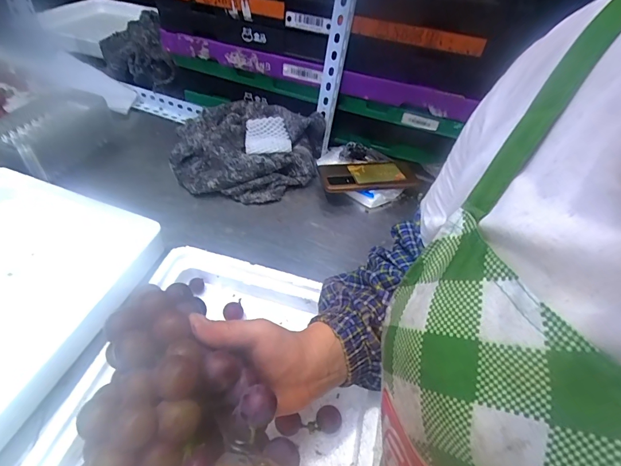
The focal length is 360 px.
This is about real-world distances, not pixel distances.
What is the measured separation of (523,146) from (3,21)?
4.090 feet

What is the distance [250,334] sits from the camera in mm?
266

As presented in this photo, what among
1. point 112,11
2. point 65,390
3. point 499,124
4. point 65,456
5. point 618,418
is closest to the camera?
point 618,418

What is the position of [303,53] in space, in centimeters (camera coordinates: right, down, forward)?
(-1.3, -29.5, 59.7)

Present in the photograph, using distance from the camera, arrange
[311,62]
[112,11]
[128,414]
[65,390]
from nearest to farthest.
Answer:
[128,414], [65,390], [311,62], [112,11]

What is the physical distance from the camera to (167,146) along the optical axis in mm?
714

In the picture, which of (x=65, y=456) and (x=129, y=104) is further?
(x=129, y=104)

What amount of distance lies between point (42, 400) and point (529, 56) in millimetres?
513

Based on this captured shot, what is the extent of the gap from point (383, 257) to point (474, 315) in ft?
0.632

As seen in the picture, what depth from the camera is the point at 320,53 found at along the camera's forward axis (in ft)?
1.929

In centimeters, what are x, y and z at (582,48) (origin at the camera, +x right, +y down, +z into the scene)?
(13.7, -9.4, 19.6)

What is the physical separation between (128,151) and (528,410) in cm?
72.8

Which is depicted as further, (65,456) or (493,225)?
(65,456)

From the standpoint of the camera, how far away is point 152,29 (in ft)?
2.387

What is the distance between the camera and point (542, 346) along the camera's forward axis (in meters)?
0.160

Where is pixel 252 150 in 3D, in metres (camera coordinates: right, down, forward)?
(-0.101, -0.140, 0.609)

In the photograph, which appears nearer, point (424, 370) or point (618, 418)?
point (618, 418)

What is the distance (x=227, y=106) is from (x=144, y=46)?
0.828 feet

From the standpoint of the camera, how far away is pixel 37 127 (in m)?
0.603

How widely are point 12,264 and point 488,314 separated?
1.796ft

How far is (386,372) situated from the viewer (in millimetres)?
250

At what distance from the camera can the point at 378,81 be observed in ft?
1.936

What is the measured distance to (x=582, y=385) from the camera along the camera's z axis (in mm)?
146
